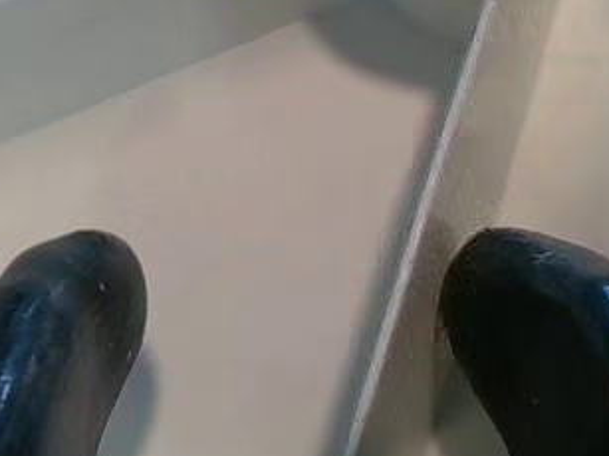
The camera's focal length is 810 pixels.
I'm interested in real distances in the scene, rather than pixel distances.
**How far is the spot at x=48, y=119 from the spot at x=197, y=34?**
The distance from the spot at x=48, y=119 to the spot at x=197, y=34 is 4.0 cm.

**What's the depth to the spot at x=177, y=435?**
From where the picture was taken, the spot at x=177, y=435 is about 12.2 cm away.

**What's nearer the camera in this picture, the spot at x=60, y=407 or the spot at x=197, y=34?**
Weighing the spot at x=60, y=407 against the spot at x=197, y=34 for camera distance, the nearer is the spot at x=60, y=407.

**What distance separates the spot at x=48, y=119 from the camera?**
The spot at x=48, y=119 appears at a camera distance of 17.1 cm.

